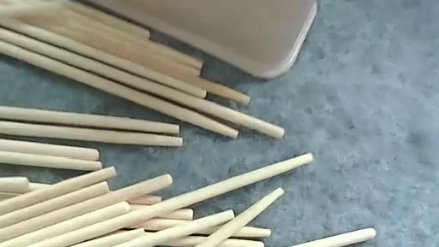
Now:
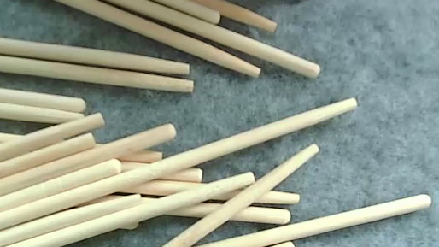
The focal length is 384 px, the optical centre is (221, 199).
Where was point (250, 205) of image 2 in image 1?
[230, 237]
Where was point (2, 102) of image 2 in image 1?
[35, 158]
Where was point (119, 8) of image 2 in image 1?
[128, 86]
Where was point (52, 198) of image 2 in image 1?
[74, 232]
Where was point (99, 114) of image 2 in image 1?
[112, 167]
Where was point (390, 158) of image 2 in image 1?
[343, 199]
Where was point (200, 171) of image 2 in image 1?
[191, 211]
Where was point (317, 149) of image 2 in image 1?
[282, 192]
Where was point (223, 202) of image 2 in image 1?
[208, 235]
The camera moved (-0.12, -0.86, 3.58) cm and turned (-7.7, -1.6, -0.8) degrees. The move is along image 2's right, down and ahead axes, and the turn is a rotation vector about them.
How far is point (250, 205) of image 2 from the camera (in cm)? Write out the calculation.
Same point in image 1: (230, 237)
Lens distortion: small
Corrected for the turn = (230, 237) rotated by (7.7, 1.6, 0.8) degrees = (241, 185)
Disparity in y = 185 − 205 = -20 px
Pixels from centre = 185 − 199 = -14 px
Depth = (focal length × move down − pixels from centre × move ahead) / disparity = (384 × (-0.86) − (-14) × 3.58) / (-20) = (-330.24 − (-50.12)) / (-20) = -280.12 / (-20) = 14.0 cm
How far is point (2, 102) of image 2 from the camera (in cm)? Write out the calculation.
Same point in image 1: (35, 158)
Lens distortion: small
Corrected for the turn = (35, 158) rotated by (7.7, 1.6, 0.8) degrees = (45, 103)
Disparity in x = 45 − 2 = 43 px
Pixels from centre = 45 − 221 = -176 px
Depth = (focal length × move right − pixels from centre × move ahead) / disparity = (384 × (-0.12) − (-176) × 3.58) / 43 = (-46.08 − (-630.08)) / 43 = 584 / 43 = 13.6 cm
